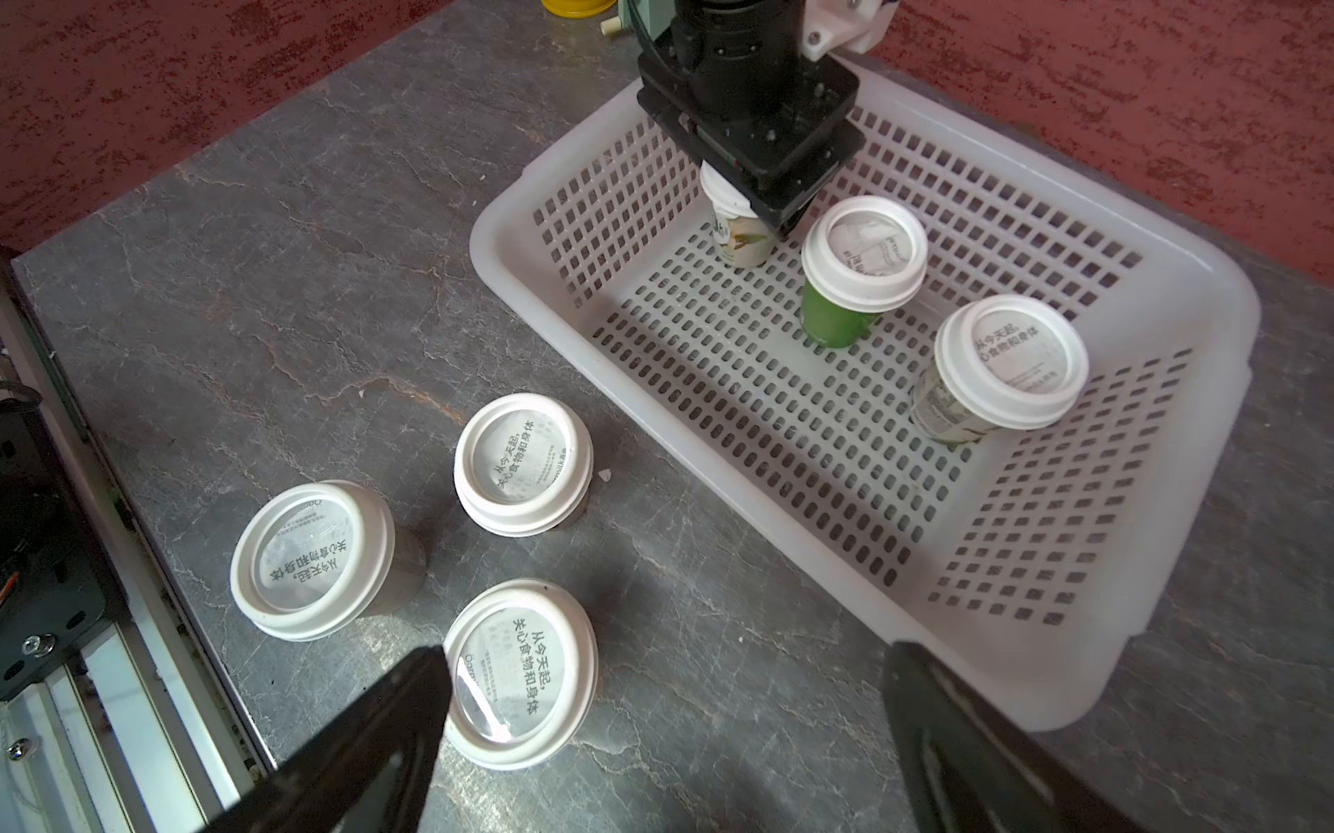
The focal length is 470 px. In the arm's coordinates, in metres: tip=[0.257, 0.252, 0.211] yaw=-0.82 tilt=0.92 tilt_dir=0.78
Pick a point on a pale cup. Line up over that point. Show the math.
Pale cup: pixel (1011, 362)
Spot straight below the gripper: (673, 662)
Offset right in the picture ≈ 0.188 m
Offset up in the picture ≈ 0.140 m
Picture right, in the arm's axes = (cos(yaw), sin(yaw)) = (cos(-0.82), sin(-0.82)) = (0.682, -0.731)
Picture up, in the arm's axes = (-sin(yaw), cos(yaw)) = (0.731, 0.682)
Move = offset right · picture right + offset up · picture up = 0.188 · (0.682, -0.731) + 0.140 · (0.731, 0.682) = (0.231, -0.042) m
New position = tip + move = (0.257, 0.252) + (0.231, -0.042) = (0.488, 0.210) m
Length of the move = √(0.231² + (-0.042)²) = 0.235 m
Lined up already (within 0.02 m)? 0.235 ≥ 0.02, so no
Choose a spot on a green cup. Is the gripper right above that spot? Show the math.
Green cup: pixel (862, 253)
Spot straight below the gripper: (673, 662)
Offset right in the picture ≈ 0.117 m
Offset up in the picture ≈ 0.211 m
Picture right, in the arm's axes = (cos(yaw), sin(yaw)) = (cos(-0.82), sin(-0.82)) = (0.682, -0.731)
Picture up, in the arm's axes = (-sin(yaw), cos(yaw)) = (0.731, 0.682)
Move = offset right · picture right + offset up · picture up = 0.117 · (0.682, -0.731) + 0.211 · (0.731, 0.682) = (0.234, 0.058) m
New position = tip + move = (0.257, 0.252) + (0.234, 0.058) = (0.491, 0.310) m
Length of the move = √(0.234² + 0.058²) = 0.241 m
Lined up (within 0.02 m)? 0.241 ≥ 0.02, so no
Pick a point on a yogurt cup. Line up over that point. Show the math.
Yogurt cup: pixel (739, 241)
Spot straight below the gripper: (673, 662)
Offset right in the picture ≈ 0.050 m
Offset up in the picture ≈ 0.254 m
Picture right, in the arm's axes = (cos(yaw), sin(yaw)) = (cos(-0.82), sin(-0.82)) = (0.682, -0.731)
Picture up, in the arm's axes = (-sin(yaw), cos(yaw)) = (0.731, 0.682)
Move = offset right · picture right + offset up · picture up = 0.050 · (0.682, -0.731) + 0.254 · (0.731, 0.682) = (0.220, 0.137) m
New position = tip + move = (0.257, 0.252) + (0.220, 0.137) = (0.477, 0.389) m
Length of the move = √(0.220² + 0.137²) = 0.259 m
Lined up already (within 0.02 m)? 0.259 ≥ 0.02, so no
